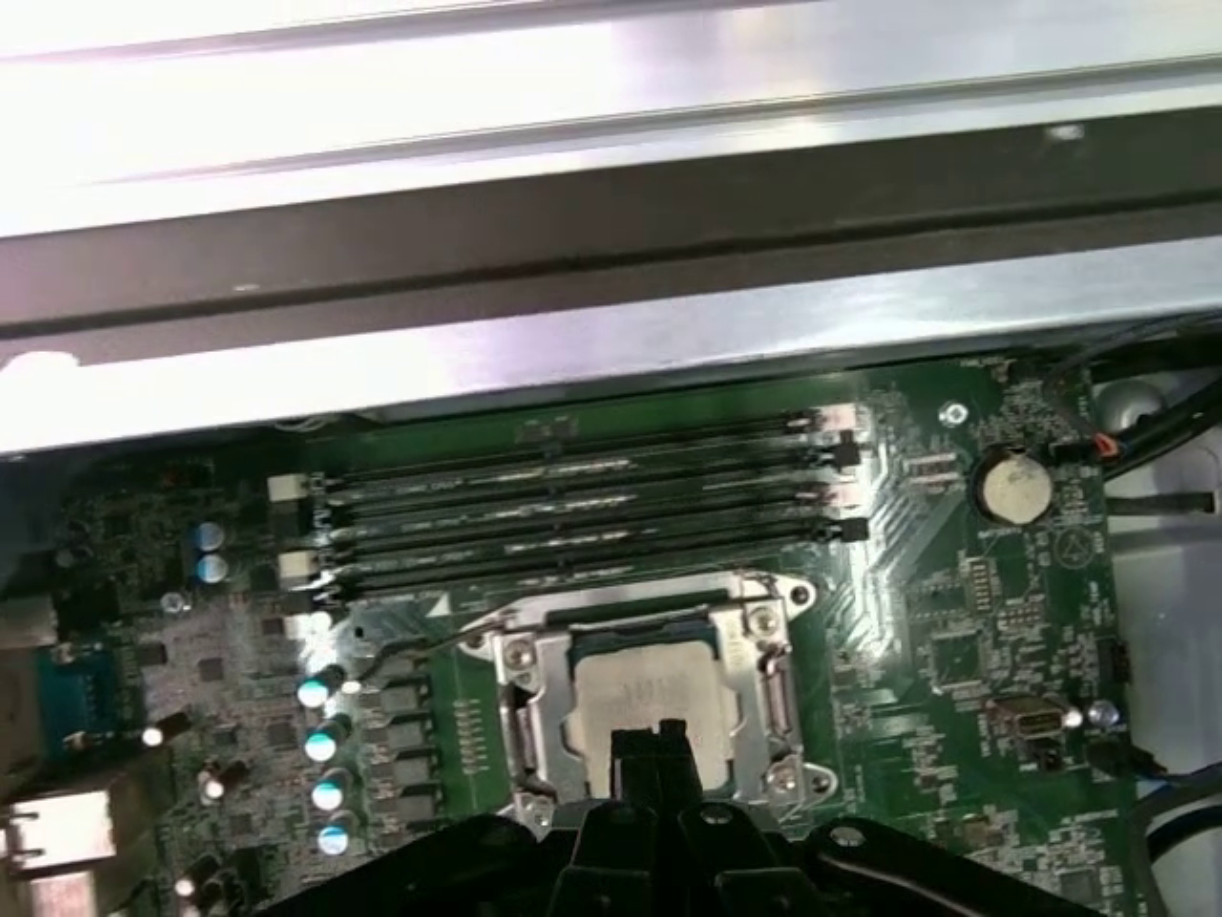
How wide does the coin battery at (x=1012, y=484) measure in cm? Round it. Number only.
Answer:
2
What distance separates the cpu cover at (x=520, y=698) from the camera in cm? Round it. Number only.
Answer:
21
